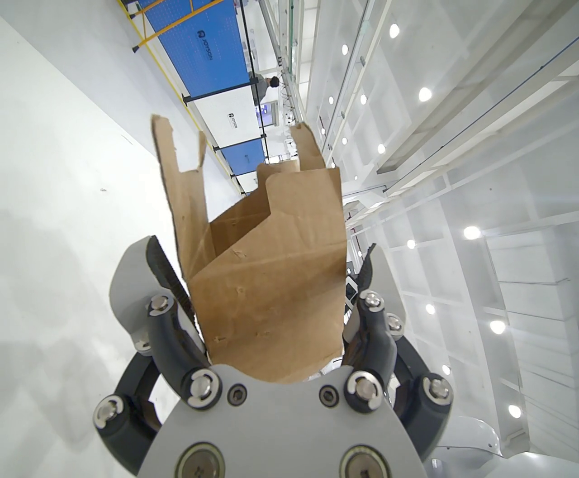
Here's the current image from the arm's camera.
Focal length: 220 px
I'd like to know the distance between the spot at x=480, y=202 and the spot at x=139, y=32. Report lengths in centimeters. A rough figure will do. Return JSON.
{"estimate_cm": 477}
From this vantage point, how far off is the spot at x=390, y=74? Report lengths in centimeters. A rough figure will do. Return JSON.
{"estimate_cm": 375}
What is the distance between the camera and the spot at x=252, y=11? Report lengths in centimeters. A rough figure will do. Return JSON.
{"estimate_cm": 402}
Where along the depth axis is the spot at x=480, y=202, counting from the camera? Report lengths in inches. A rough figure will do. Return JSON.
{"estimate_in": 119}
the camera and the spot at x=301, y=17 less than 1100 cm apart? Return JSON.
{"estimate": true}
